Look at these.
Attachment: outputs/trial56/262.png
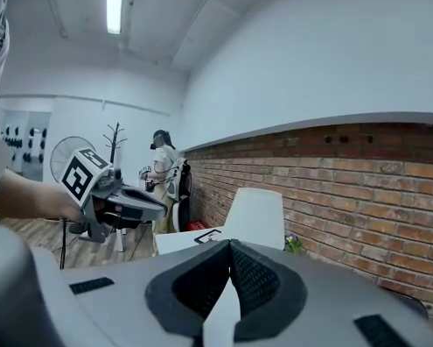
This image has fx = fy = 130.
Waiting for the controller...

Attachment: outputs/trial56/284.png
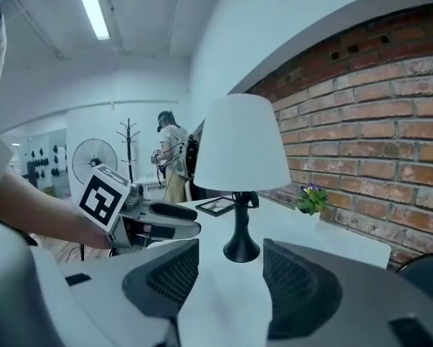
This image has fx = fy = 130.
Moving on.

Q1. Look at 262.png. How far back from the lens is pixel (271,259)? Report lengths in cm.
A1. 7.2

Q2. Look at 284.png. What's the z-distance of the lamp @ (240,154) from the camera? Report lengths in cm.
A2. 20.9

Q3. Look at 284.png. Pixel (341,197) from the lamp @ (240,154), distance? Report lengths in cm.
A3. 42.0

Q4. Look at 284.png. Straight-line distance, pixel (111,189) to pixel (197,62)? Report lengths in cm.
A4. 225.2

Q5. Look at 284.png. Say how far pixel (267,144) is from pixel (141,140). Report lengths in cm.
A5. 241.8

